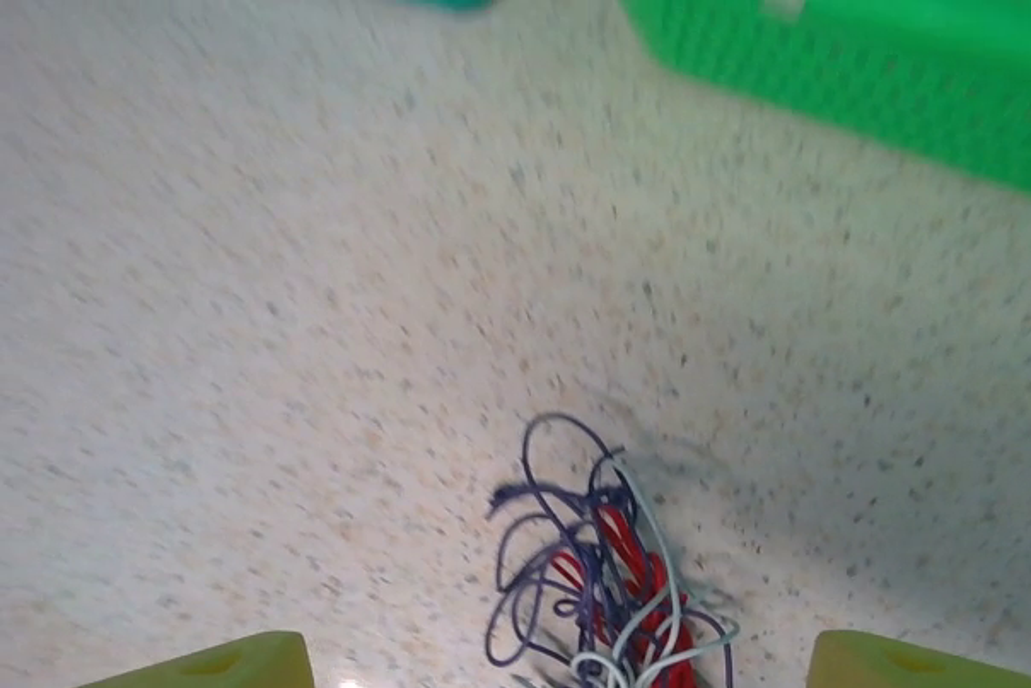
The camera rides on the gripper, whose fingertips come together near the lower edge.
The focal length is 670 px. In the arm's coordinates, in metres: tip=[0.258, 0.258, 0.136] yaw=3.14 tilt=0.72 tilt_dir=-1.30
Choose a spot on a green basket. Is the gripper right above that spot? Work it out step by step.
Green basket: at (856, 69)
Going straight down, the gripper lands at: (644, 615)
Gap right in the image ≈ 0.068 m
Gap up in the image ≈ 0.144 m
Image right, in the arm's axes = (cos(yaw), sin(yaw)) = (cos(3.14), sin(3.14)) = (-1.000, 0.002)
Image up, in the arm's axes = (-sin(yaw), cos(yaw)) = (-0.002, -1.000)
Move = gap right · image right + gap up · image up = 0.068 · (-1.000, 0.002) + 0.144 · (-0.002, -1.000) = (-0.068, -0.144) m
Goal = tip + move = (0.258, 0.258) + (-0.068, -0.144) = (0.190, 0.114) m
Length of the move = √((-0.068)² + (-0.144)²) = 0.159 m
Lined up (within 0.02 m)? 0.159 ≥ 0.02, so no
